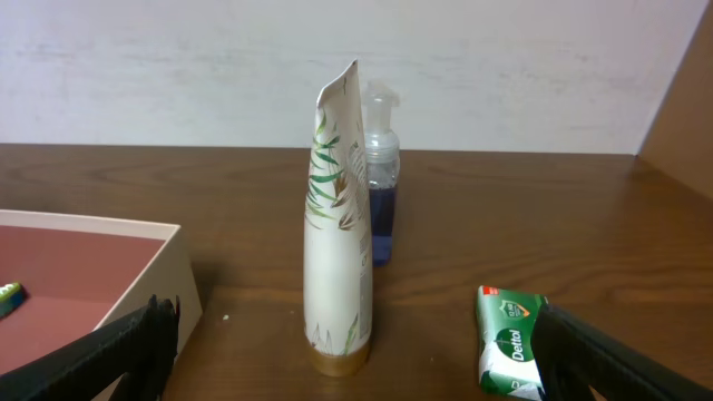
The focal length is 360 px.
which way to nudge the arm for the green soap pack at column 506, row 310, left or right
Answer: Right
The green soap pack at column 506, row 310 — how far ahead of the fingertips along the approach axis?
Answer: 6.1 inches
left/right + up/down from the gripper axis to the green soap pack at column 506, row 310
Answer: Right by 4.8 inches, down by 5.1 inches
